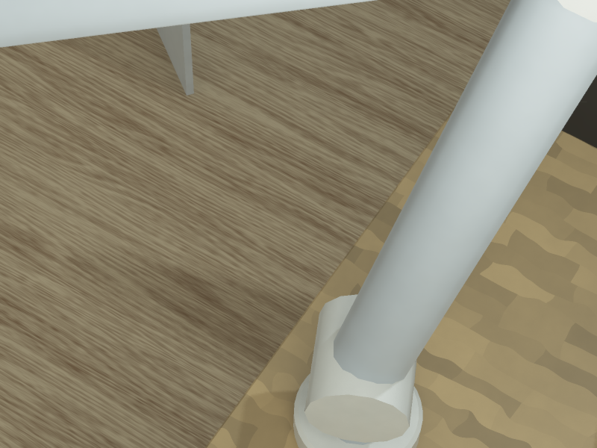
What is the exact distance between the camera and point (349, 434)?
139.2cm

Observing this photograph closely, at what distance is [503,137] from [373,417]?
1.331 feet

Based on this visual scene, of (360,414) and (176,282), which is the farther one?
(176,282)

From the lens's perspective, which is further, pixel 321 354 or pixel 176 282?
pixel 176 282

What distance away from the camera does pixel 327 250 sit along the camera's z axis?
2679 mm

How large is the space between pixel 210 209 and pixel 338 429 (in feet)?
4.467

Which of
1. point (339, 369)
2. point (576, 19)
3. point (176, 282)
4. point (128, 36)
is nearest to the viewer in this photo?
point (576, 19)

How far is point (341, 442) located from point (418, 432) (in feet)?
0.237

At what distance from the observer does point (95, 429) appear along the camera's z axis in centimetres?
249.1

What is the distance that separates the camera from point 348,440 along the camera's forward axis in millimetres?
1438

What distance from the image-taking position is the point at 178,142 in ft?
9.168

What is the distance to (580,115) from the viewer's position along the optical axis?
199.7cm

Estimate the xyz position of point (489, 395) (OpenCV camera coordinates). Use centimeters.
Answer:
(18.3, 16.4, 151.0)

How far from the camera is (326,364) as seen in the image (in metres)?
1.357

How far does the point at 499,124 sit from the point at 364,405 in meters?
0.397

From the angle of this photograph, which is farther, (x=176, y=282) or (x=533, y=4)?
(x=176, y=282)

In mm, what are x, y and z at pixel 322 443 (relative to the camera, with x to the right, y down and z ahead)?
(22, 200, 1441)

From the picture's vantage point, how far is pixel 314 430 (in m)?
1.448

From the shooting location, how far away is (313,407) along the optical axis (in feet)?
4.449

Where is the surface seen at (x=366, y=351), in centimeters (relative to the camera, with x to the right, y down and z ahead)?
(5.6, 10.5, 129.9)

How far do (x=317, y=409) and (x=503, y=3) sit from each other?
69.43 inches

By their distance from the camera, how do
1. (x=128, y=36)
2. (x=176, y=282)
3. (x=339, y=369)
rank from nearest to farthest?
(x=339, y=369) < (x=176, y=282) < (x=128, y=36)

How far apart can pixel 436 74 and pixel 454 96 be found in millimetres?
58
